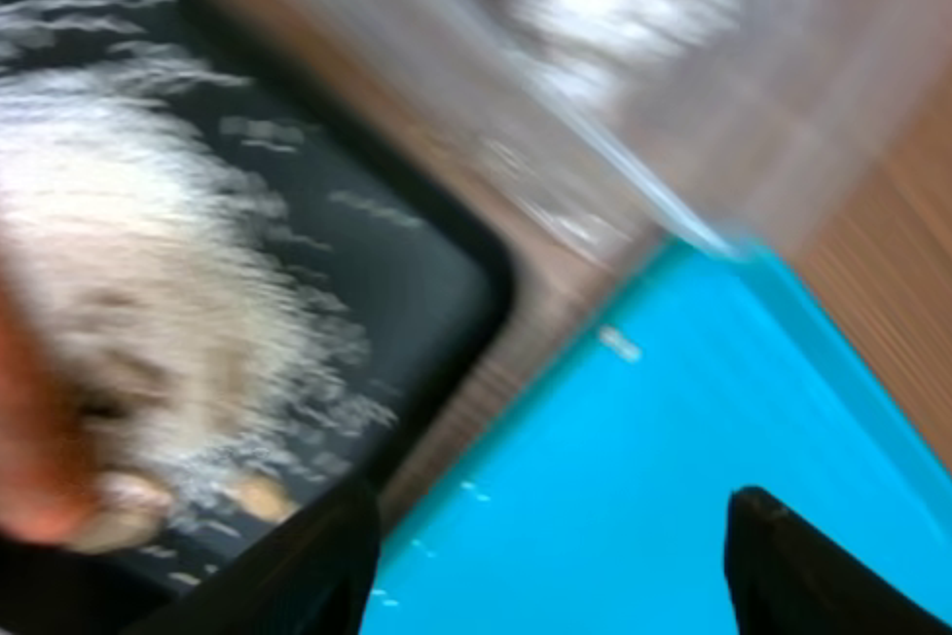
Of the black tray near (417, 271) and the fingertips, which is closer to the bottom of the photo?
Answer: The fingertips.
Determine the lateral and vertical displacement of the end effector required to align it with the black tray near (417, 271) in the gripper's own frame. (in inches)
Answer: Left: 2.1 inches and down: 1.3 inches.
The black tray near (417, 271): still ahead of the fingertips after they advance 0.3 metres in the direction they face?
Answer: Nope.
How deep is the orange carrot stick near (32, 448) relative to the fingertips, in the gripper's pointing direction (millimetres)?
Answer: About 84 millimetres.
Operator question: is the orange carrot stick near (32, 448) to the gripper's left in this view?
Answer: Yep.
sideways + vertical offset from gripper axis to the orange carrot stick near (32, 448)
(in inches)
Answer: Left: 6.5 inches and down: 2.4 inches.
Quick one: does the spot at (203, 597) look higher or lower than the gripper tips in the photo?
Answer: Lower.
